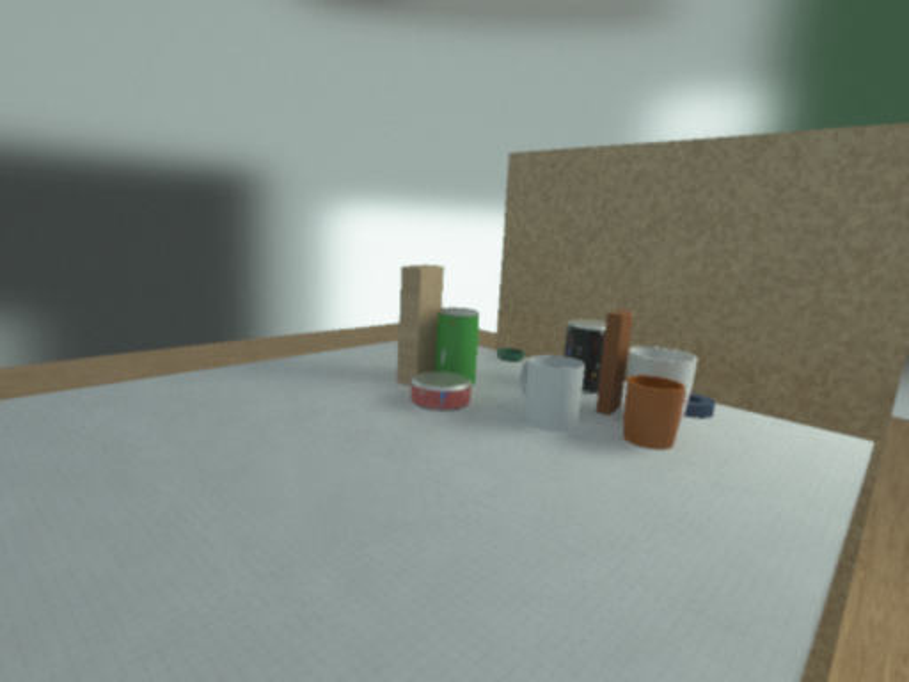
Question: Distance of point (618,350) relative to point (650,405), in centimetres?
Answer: ~12.1 centimetres.

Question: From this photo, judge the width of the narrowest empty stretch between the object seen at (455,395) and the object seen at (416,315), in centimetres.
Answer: ~3.4 centimetres.

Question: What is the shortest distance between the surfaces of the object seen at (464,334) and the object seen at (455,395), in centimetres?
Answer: ~2.2 centimetres.

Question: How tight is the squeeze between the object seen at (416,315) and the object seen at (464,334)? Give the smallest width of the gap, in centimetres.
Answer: ~0.9 centimetres.

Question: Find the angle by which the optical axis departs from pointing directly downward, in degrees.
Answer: ~78°.

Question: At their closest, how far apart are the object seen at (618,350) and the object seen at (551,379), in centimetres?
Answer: ~5.2 centimetres.

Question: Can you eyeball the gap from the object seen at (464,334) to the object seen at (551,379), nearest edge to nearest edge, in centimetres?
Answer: ~9.6 centimetres.

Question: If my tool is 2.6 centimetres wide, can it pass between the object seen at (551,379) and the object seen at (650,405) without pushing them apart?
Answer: Yes.

